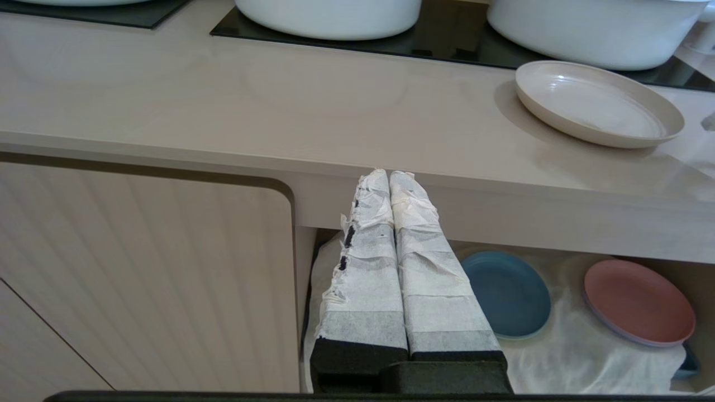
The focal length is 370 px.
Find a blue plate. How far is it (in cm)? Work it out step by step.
Location: (505, 292)
Endpoints: (491, 251), (532, 333)
Apparent size = √((532 − 491)² + (333 − 251)²) = 92 px
Real size ≈ 18.3 cm
Distance = focal length × real size ÷ apparent size = 370 × 18.3 ÷ 92 = 73.6 cm
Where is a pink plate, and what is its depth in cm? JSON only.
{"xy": [640, 301], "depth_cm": 76.9}
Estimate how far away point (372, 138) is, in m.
0.38
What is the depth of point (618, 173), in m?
0.39
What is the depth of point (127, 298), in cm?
50.0
